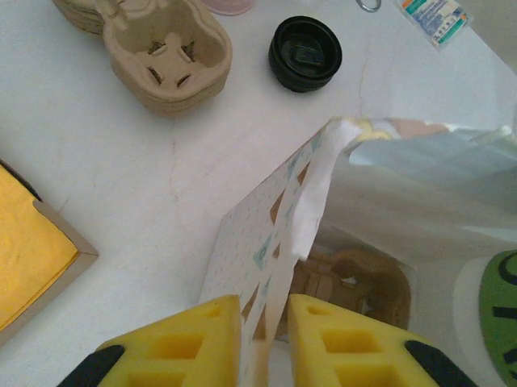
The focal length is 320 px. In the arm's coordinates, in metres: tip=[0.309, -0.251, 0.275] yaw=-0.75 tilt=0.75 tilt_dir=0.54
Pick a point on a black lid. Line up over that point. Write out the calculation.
Black lid: pixel (305, 56)
Going straight down, the gripper lands at: (203, 289)
Error right in the picture ≈ 0.116 m
Error up in the picture ≈ 0.283 m
Picture right, in the arm's axes = (cos(yaw), sin(yaw)) = (cos(-0.75), sin(-0.75)) = (0.732, -0.682)
Picture up, in the arm's axes = (-sin(yaw), cos(yaw)) = (0.682, 0.732)
Move = error right × picture right + error up × picture up = 0.116 × (0.732, -0.682) + 0.283 × (0.682, 0.732) = (0.278, 0.128) m
Target = tip + move = (0.309, -0.251) + (0.278, 0.128) = (0.587, -0.123) m
Distance to move = √(0.278² + 0.128²) = 0.306 m
Lined up before the move (within 0.02 m)? 0.306 ≥ 0.02, so no
